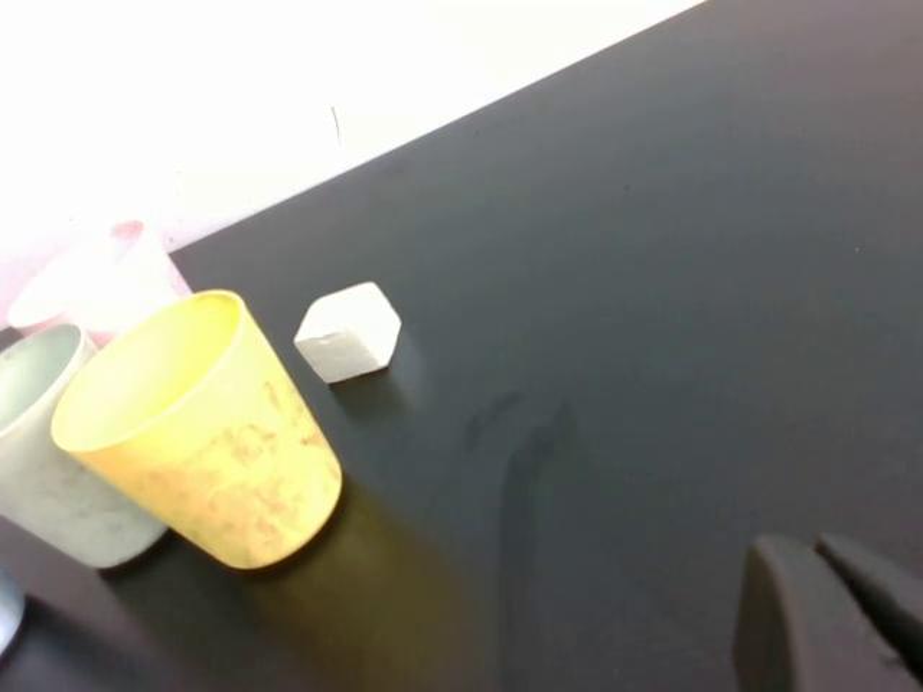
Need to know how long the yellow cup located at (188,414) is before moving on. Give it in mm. Approx. 88 millimeters.
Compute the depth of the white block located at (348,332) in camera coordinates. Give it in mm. Approx. 318 millimeters.
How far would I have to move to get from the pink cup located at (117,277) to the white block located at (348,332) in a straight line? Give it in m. Approx. 0.148 meters.
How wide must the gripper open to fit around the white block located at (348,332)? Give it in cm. Approx. 4.1 centimeters.
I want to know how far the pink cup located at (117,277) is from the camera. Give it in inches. Approx. 16.0 inches.
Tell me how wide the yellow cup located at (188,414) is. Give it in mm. Approx. 57 millimeters.
